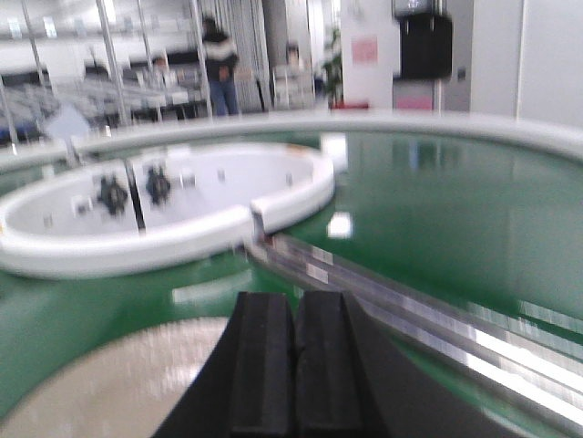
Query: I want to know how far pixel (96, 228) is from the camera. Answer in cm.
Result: approximately 98.6 cm
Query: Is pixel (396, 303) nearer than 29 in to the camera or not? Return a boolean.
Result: true
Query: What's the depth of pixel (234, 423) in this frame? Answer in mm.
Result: approximately 73 mm
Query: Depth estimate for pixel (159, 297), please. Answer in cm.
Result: approximately 52.1 cm
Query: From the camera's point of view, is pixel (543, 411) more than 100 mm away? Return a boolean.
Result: true
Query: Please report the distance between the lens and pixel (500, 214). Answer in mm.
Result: approximately 661 mm
